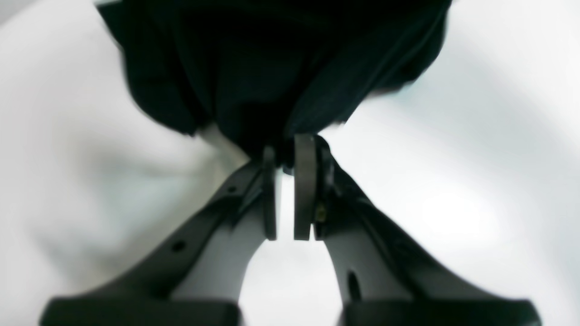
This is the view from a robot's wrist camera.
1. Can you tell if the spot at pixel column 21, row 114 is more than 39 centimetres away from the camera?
no
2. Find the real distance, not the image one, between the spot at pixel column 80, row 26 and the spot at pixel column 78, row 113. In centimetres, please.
Best guess: 10.8 centimetres.
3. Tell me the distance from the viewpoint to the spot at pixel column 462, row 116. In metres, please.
It's 0.196 metres away.
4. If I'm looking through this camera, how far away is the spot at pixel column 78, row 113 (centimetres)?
I'd say 20.4 centimetres.
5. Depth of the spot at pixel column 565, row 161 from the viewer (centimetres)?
The camera is 18.2 centimetres from the spot at pixel column 565, row 161.
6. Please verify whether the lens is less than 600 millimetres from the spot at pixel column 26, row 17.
yes
